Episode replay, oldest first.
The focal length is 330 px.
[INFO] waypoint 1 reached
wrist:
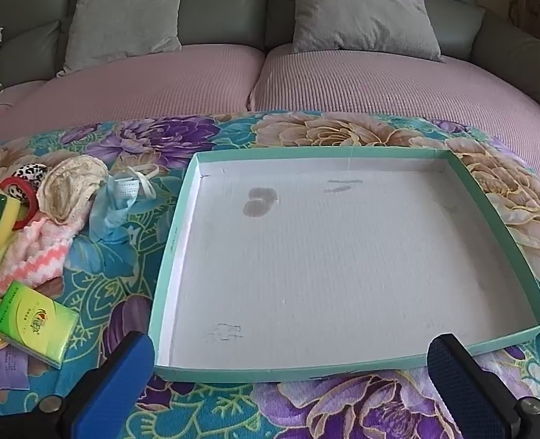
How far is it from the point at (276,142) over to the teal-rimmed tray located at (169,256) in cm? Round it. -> 22 cm.
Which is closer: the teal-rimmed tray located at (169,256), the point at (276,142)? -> The teal-rimmed tray located at (169,256).
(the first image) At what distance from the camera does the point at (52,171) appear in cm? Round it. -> 29 cm.
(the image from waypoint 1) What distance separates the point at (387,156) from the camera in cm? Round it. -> 34 cm.
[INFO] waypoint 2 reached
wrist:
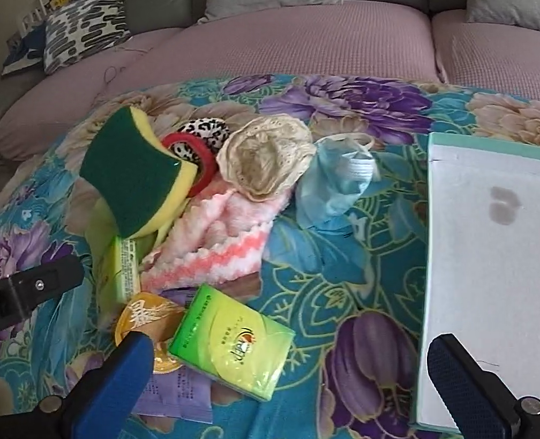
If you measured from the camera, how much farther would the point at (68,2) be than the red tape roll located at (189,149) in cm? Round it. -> 101 cm.
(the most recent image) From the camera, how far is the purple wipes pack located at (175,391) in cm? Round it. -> 17 cm.
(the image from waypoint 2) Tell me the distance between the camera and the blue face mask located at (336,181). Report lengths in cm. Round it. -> 24 cm.
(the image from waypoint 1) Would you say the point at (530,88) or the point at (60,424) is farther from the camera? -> The point at (530,88).
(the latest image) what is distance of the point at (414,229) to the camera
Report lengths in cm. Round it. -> 23 cm.
